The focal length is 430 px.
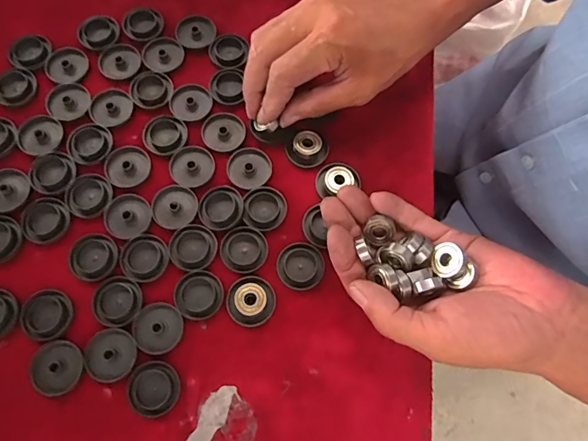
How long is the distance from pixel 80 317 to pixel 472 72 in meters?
0.478

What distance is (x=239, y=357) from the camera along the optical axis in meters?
0.290

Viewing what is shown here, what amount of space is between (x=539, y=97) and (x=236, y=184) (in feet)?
0.744

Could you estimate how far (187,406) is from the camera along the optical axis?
0.279m

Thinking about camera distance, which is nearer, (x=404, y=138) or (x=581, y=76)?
(x=581, y=76)

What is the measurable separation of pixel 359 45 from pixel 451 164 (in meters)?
0.250

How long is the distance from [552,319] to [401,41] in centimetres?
19.6

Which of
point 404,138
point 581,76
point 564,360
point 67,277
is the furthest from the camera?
point 404,138

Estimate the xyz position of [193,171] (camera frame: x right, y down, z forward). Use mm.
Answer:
(-76, -37, 324)

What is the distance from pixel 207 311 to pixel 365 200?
0.429ft

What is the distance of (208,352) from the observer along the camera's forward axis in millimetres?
289

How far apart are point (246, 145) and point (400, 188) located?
12.3cm

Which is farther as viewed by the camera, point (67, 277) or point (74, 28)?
point (74, 28)

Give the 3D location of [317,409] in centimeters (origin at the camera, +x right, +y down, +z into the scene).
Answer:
(1.6, 12.4, 28.2)

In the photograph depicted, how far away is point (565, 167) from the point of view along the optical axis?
11.69 inches

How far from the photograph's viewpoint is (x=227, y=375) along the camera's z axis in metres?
0.287

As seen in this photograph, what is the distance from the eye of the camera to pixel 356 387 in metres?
0.288

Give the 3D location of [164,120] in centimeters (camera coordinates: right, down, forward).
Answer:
(-10.1, -7.8, 33.5)

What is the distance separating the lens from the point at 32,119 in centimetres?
33.3

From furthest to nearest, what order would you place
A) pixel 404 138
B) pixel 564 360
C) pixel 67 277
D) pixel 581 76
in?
1. pixel 404 138
2. pixel 67 277
3. pixel 581 76
4. pixel 564 360

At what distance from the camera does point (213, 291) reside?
0.976ft

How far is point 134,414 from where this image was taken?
0.277 metres

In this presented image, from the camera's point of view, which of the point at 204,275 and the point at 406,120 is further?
the point at 406,120
